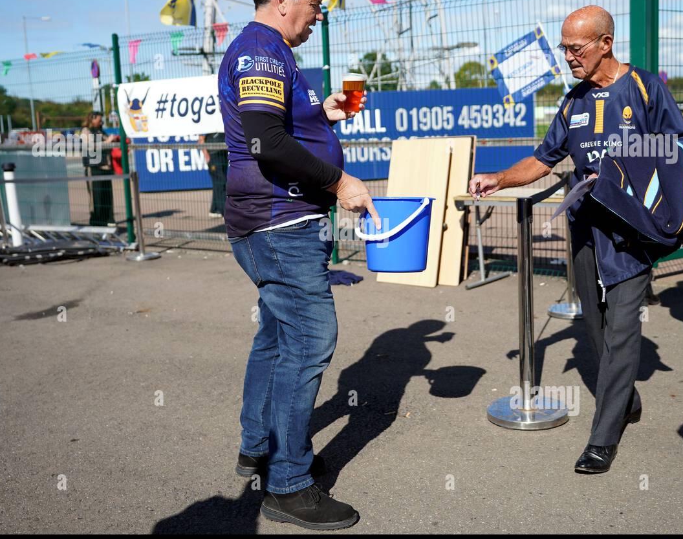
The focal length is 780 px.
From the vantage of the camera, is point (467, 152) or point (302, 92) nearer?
point (302, 92)

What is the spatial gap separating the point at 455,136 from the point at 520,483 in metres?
5.65

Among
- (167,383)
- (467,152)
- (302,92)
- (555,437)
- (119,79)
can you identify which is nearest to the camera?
(302,92)

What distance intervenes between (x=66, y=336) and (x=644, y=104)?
17.0ft

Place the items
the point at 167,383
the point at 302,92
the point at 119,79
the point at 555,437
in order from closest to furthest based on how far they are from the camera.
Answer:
the point at 302,92
the point at 555,437
the point at 167,383
the point at 119,79

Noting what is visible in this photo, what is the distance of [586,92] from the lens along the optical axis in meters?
3.94

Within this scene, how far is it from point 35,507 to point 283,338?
145 centimetres

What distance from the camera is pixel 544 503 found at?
11.6 feet

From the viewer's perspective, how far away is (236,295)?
27.1ft

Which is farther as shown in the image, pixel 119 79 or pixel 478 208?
pixel 119 79

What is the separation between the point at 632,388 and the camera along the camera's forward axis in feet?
13.2

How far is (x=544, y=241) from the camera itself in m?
10.1

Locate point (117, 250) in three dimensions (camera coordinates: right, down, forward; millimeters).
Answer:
(-3213, -279, 11253)

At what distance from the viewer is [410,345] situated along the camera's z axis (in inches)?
243

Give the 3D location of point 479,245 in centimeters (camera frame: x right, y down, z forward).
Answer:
(144, -25, 814)

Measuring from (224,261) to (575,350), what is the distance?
220 inches

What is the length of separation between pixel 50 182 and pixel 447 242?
283 inches

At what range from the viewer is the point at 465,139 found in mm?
8549

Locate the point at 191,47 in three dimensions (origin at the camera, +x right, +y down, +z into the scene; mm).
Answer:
(-2034, -3016, 10616)

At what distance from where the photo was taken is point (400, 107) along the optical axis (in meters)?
9.97

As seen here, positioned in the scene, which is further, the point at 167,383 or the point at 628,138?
the point at 167,383

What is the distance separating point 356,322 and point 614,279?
3393 mm

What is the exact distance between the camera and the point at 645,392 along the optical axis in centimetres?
496
